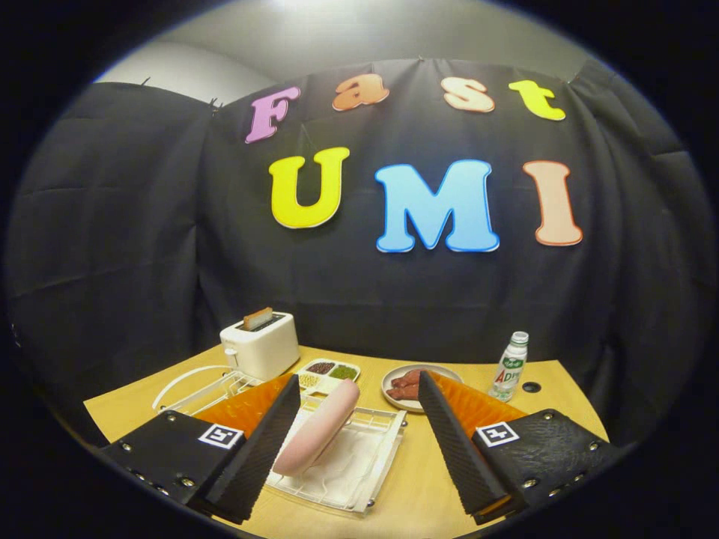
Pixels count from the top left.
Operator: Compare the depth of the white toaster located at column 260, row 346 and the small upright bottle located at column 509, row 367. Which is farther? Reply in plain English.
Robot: Of the white toaster located at column 260, row 346 and the small upright bottle located at column 509, row 367, the more remote from the camera is the white toaster.
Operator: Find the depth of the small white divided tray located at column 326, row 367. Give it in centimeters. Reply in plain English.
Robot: The z-distance from the camera to the small white divided tray located at column 326, row 367 is 62.5 cm.
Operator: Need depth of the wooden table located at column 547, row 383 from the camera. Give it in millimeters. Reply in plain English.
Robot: From the viewpoint of this photo, the wooden table located at column 547, row 383 is 417 mm away.
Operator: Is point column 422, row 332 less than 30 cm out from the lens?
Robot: No
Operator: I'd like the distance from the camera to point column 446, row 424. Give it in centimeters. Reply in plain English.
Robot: Measured from the camera, point column 446, row 424 is 8.4 cm away.
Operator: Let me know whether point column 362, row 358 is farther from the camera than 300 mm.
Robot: Yes
